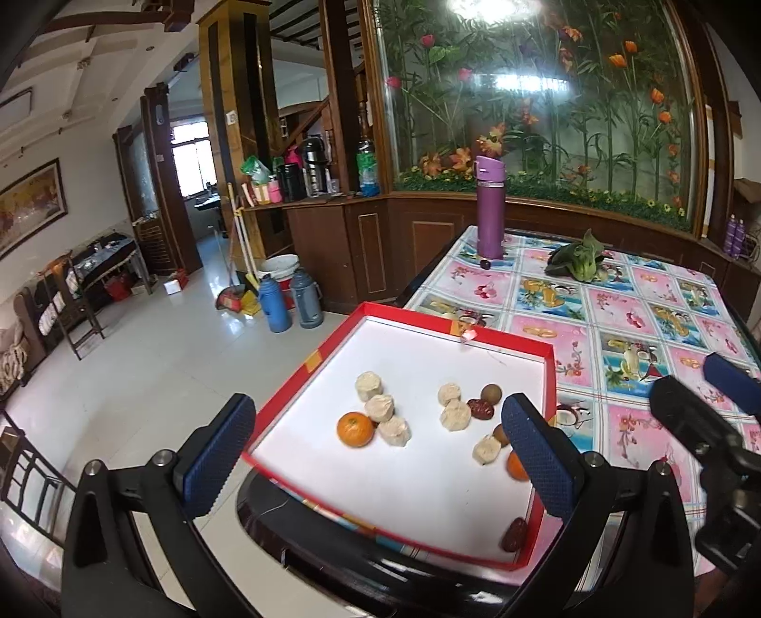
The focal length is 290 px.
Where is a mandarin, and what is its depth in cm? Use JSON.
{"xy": [356, 429], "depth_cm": 24.1}
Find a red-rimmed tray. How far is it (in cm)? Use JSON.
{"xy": [305, 366], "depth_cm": 31.0}
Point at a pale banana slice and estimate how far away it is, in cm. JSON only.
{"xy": [394, 431], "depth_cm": 24.1}
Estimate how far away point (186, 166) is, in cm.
378.2
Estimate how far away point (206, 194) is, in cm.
406.4
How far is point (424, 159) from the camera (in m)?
1.372
